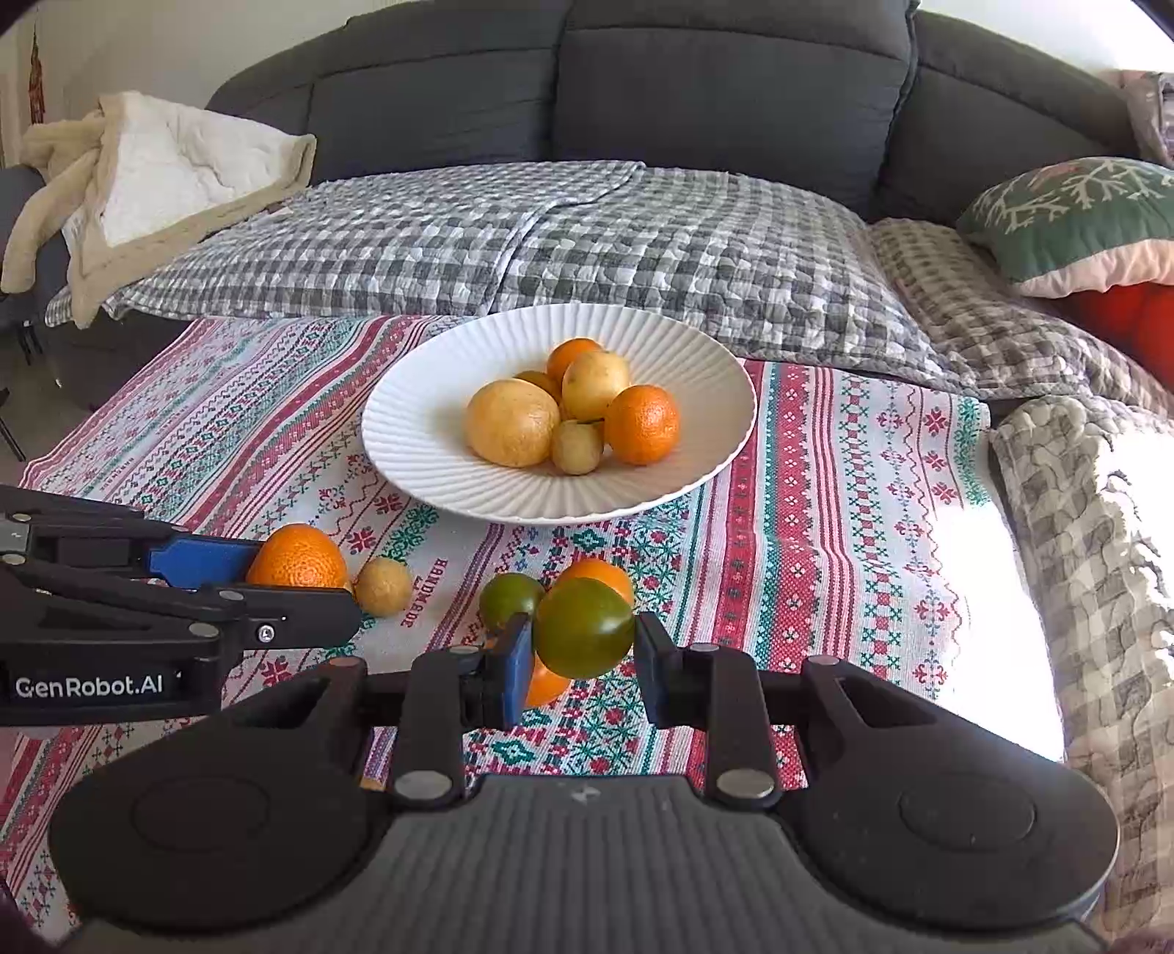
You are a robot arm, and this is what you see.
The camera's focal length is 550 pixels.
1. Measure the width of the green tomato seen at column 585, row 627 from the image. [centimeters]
Around 2.6 centimeters
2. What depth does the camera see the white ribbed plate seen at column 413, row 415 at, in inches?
Around 11.6 inches
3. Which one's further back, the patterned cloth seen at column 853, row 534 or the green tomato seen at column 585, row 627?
The patterned cloth
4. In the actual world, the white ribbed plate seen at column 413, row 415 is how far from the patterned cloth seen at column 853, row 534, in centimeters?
Around 24.3 centimeters
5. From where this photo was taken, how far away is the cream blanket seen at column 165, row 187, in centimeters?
Around 79.2 centimeters
